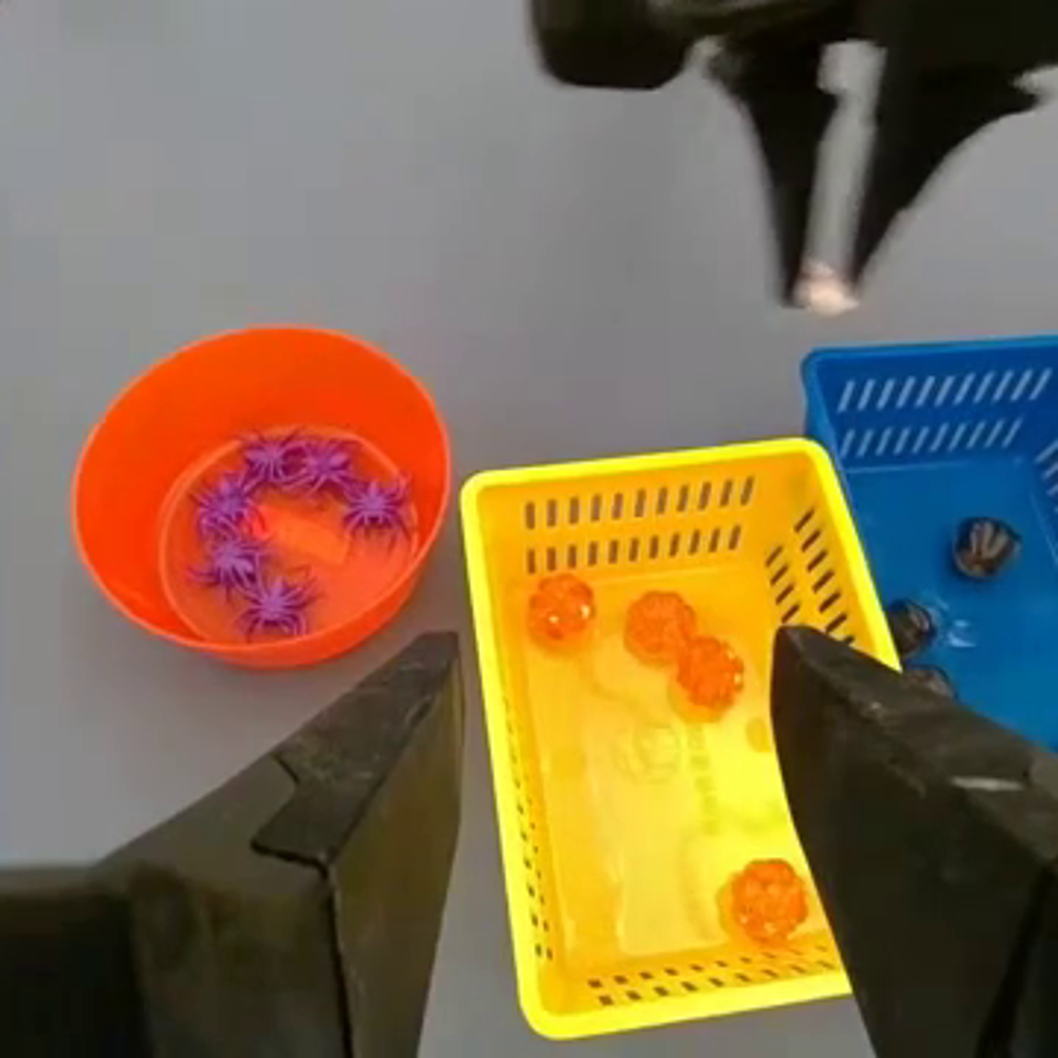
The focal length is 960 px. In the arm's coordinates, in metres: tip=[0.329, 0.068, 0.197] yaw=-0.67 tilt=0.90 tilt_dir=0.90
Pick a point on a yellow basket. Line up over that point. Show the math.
Yellow basket: at (642, 809)
Going straight down, the gripper lands at: (557, 936)
Offset right in the picture ≈ 0.026 m
Offset up in the picture ≈ 0.038 m
Picture right, in the arm's axes = (cos(yaw), sin(yaw)) = (cos(-0.67), sin(-0.67)) = (0.784, -0.621)
Picture up, in the arm's axes = (-sin(yaw), cos(yaw)) = (0.621, 0.784)
Move = offset right × picture right + offset up × picture up = 0.026 × (0.784, -0.621) + 0.038 × (0.621, 0.784) = (0.044, 0.014) m
New position = tip + move = (0.329, 0.068) + (0.044, 0.014) = (0.373, 0.082) m
Distance to move = √(0.044² + 0.014²) = 0.046 m
Already lined up (within 0.02 m)? 0.046 ≥ 0.02, so no
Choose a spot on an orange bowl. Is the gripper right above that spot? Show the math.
Orange bowl: at (265, 380)
Going straight down, the gripper lands at: (557, 936)
Offset right in the picture ≈ -0.103 m
Offset up in the picture ≈ 0.180 m
Picture right, in the arm's axes = (cos(yaw), sin(yaw)) = (cos(-0.67), sin(-0.67)) = (0.784, -0.621)
Picture up, in the arm's axes = (-sin(yaw), cos(yaw)) = (0.621, 0.784)
Move = offset right × picture right + offset up × picture up = -0.103 × (0.784, -0.621) + 0.180 × (0.621, 0.784) = (0.031, 0.205) m
New position = tip + move = (0.329, 0.068) + (0.031, 0.205) = (0.360, 0.273) m
Distance to move = √(0.031² + 0.205²) = 0.207 m
Lined up (within 0.02 m)? 0.207 ≥ 0.02, so no
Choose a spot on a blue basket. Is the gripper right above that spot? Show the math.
Blue basket: at (1009, 430)
Going straight down, the gripper lands at: (557, 936)
Offset right in the picture ≈ 0.167 m
Offset up in the picture ≈ 0.171 m
Picture right, in the arm's axes = (cos(yaw), sin(yaw)) = (cos(-0.67), sin(-0.67)) = (0.784, -0.621)
Picture up, in the arm's axes = (-sin(yaw), cos(yaw)) = (0.621, 0.784)
Move = offset right × picture right + offset up × picture up = 0.167 × (0.784, -0.621) + 0.171 × (0.621, 0.784) = (0.237, 0.030) m
New position = tip + move = (0.329, 0.068) + (0.237, 0.030) = (0.566, 0.098) m
Distance to move = √(0.237² + 0.030²) = 0.239 m
Lined up (within 0.02 m)? 0.239 ≥ 0.02, so no
